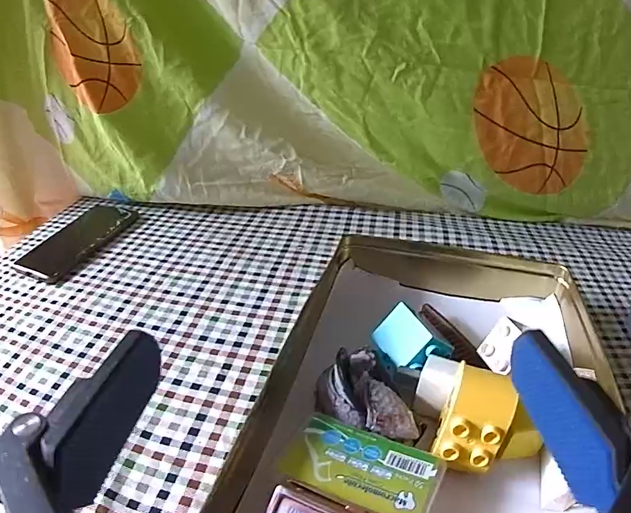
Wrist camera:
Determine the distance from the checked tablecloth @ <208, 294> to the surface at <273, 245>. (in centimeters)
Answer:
~10.5 centimeters
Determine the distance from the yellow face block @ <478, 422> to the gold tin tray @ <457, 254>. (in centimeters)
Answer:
~18.0 centimeters
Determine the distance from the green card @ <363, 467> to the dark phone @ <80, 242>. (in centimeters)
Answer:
~38.4 centimeters
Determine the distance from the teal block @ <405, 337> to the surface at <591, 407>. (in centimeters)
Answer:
~19.3 centimeters
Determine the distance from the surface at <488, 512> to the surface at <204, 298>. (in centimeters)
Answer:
~27.6 centimeters
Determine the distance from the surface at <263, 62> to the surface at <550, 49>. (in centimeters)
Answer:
~31.7 centimeters
